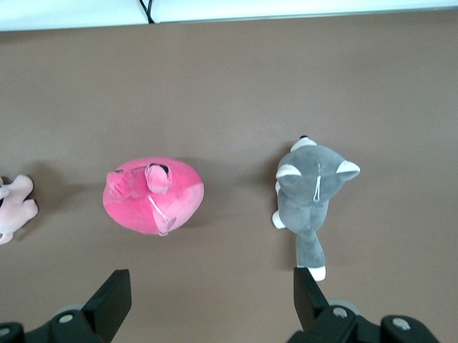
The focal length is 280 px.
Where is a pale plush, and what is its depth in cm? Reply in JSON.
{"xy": [14, 207], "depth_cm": 56.7}
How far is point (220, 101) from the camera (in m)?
0.610
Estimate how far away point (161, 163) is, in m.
0.495
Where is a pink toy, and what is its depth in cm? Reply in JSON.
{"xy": [154, 195], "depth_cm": 46.8}
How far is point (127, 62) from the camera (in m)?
0.603
